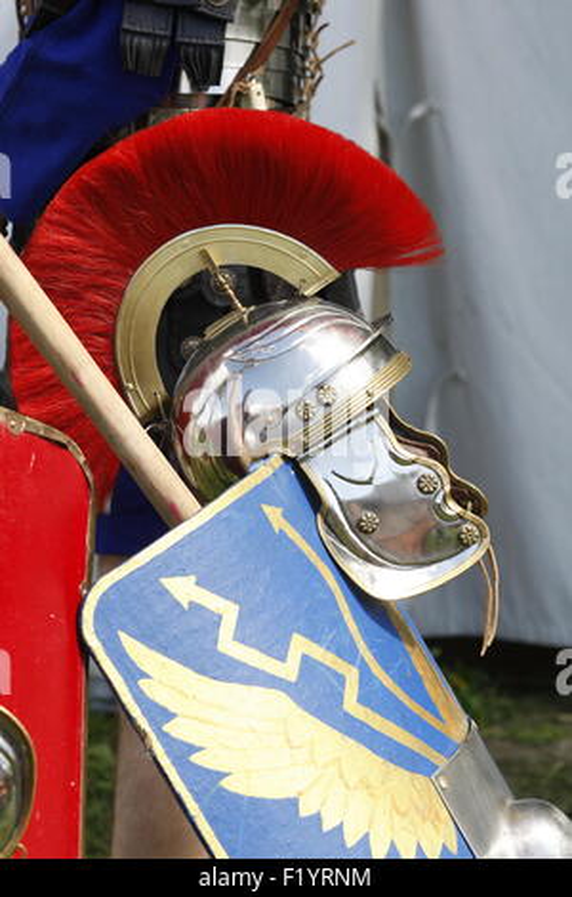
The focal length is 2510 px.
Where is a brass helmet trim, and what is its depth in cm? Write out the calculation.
Position in the image: (182, 271)
Opposite edges: (117, 354), (283, 235)
Size in pixels = √((283 − 117)² + (354 − 235)²) = 204 px
Physical size ≈ 20.9 cm
Distance = focal length × physical size ÷ size in pixels = 2510 × 20.9 ÷ 204 = 257.2 cm
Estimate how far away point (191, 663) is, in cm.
224.9
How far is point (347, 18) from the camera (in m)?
3.605
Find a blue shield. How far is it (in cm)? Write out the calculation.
Position in the image: (277, 686)
Opposite edges: (163, 541), (422, 857)
Size in pixels = √((422 − 163)² + (857 − 541)²) = 409 px
Physical size ≈ 37.2 cm
Distance = focal length × physical size ÷ size in pixels = 2510 × 37.2 ÷ 409 = 228.3 cm
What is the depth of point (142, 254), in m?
2.584
